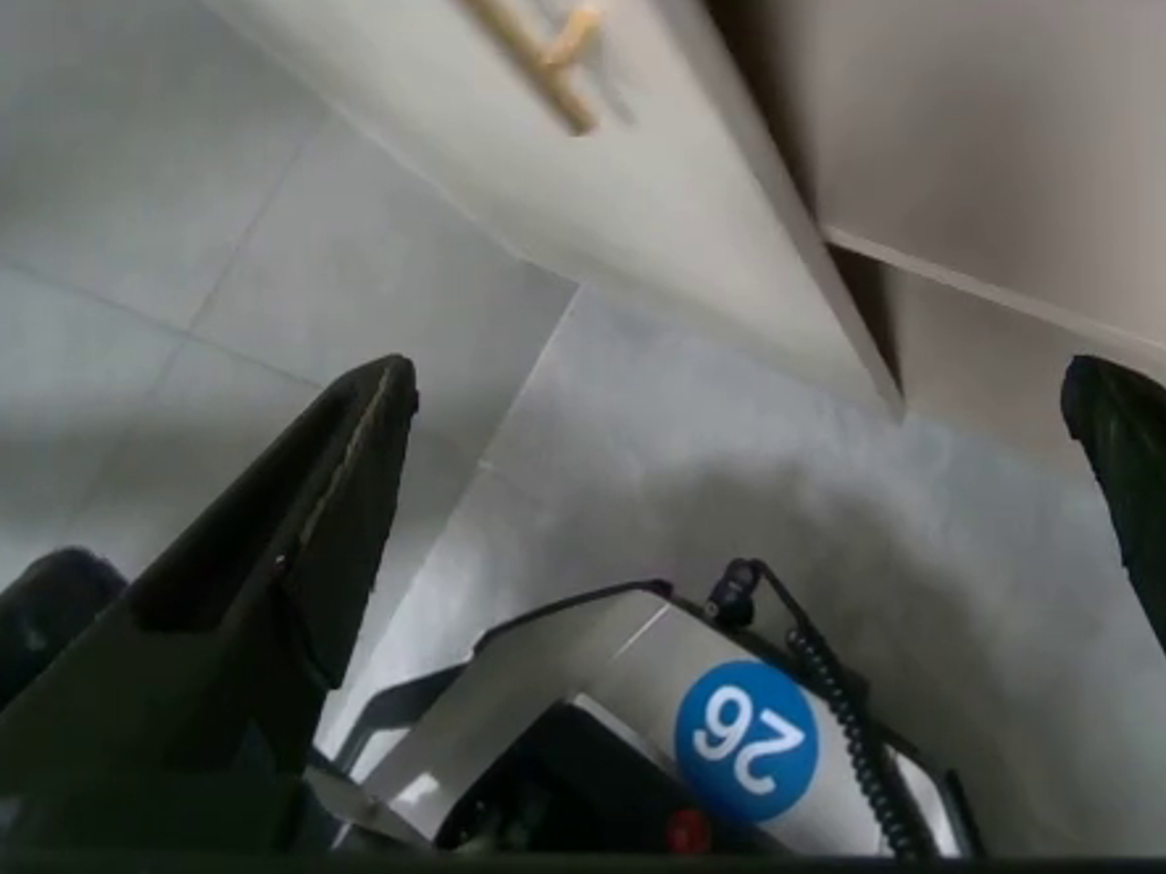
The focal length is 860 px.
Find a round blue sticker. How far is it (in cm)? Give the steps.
Pixel: (746, 733)
Edge pixels: (693, 685), (801, 793)
Span in pixels = √((801 - 693)² + (793 - 685)²) = 153 px
Real span ≈ 9.4 cm
Depth = focal length × real span / span in pixels = 860 × 9.4 / 153 = 52.8 cm
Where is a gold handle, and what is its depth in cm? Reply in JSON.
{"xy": [540, 61], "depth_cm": 28.2}
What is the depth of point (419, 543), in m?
0.957
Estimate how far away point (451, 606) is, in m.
0.972
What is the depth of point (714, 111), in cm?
30.2
